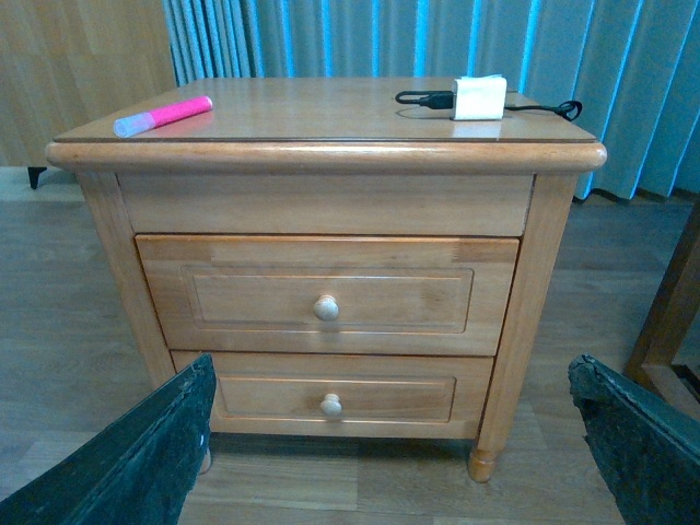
- Which way should you move, and how far in each direction, so you point directly at the white charger block?
(a) right: 11.2 centimetres, up: 0.4 centimetres
(b) left: 11.2 centimetres, up: 0.4 centimetres
- a
- wrist view, fingers at the drawer at (377, 396), up or down?
(a) up
(b) down
- b
- Give me the fingertip distance to the pink marker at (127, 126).
(a) 26.2 centimetres
(b) 72.8 centimetres
(c) 51.8 centimetres
(d) 36.9 centimetres
- d
- What's the approach distance from the fingertips to the white charger block?
(a) 16.9 centimetres
(b) 35.8 centimetres
- b
- Would the drawer at (377, 396) remain out ahead of the end effector after it moves 60 centimetres forward?
(a) Yes
(b) No
- b
